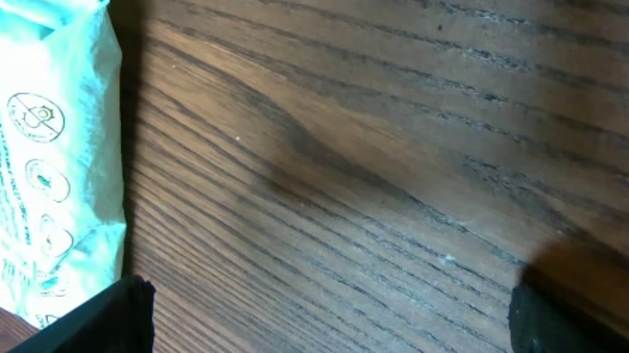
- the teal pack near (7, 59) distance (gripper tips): 3.6 inches
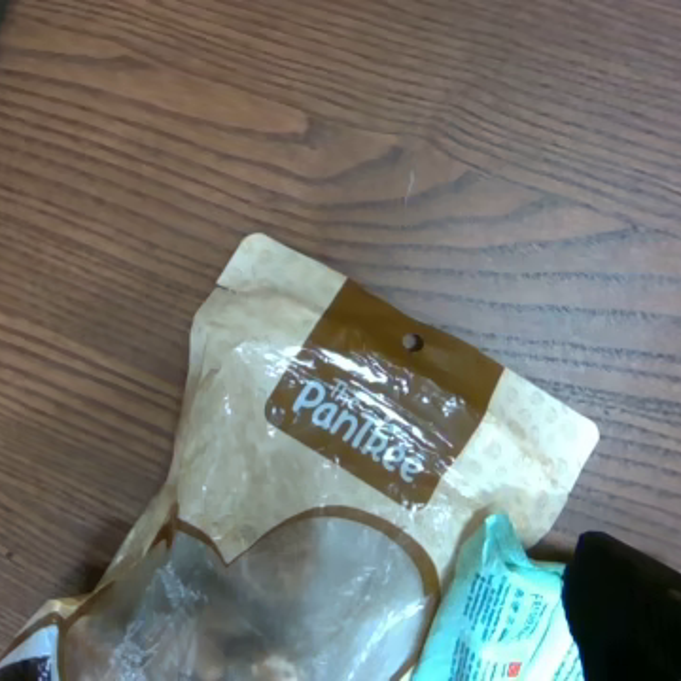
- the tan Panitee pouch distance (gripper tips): 5.2 inches
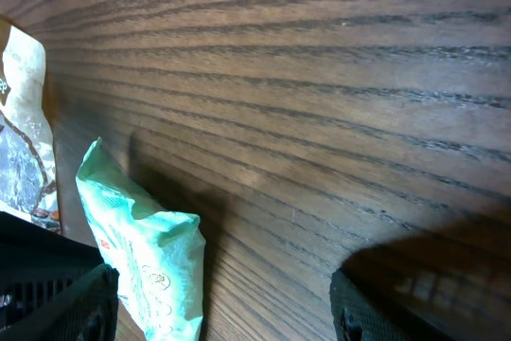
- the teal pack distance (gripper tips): 1.4 inches
